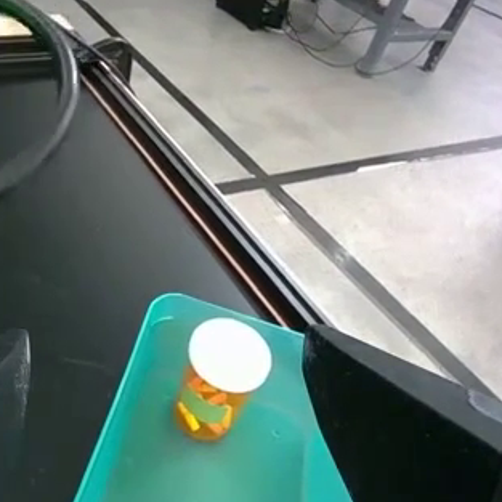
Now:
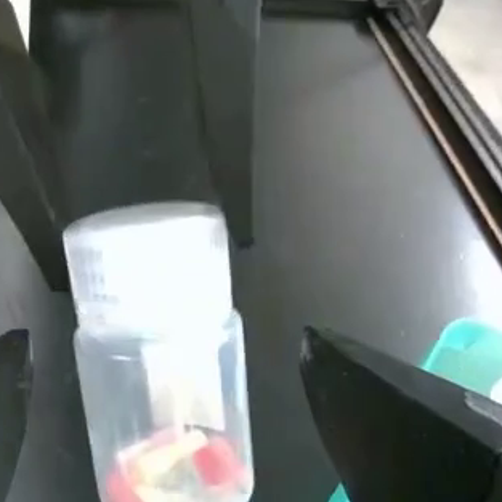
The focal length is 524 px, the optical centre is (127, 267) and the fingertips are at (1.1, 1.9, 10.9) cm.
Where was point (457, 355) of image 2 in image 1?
[171, 323]
